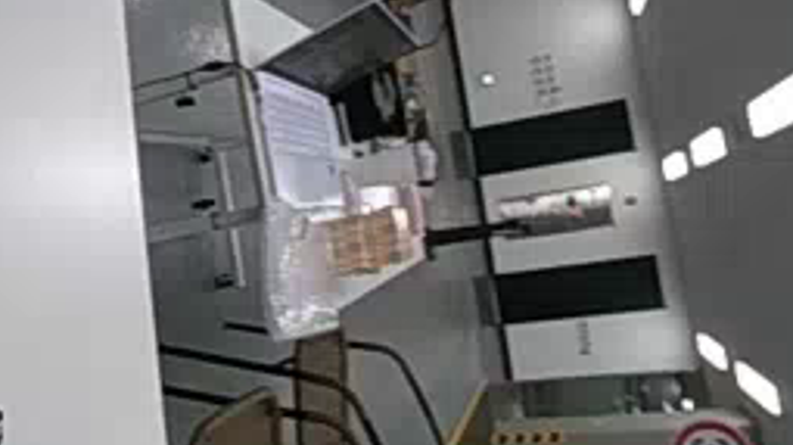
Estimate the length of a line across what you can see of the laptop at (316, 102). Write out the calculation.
Physical size ≈ 32.9 cm
Endpoints: (274, 185), (366, 5)
Apparent size = √((366 - 274)² + (185 - 5)²) = 202 px
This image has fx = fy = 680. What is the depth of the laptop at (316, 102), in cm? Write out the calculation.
Distance = focal length × physical size / apparent size = 680 × 32.9 / 202 = 110.8 cm
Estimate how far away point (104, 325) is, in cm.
51.2
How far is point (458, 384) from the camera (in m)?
7.256
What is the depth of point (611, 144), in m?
9.454
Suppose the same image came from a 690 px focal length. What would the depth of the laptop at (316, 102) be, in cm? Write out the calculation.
Distance = focal length × physical size / apparent size = 690 × 32.9 / 202 = 112.4 cm
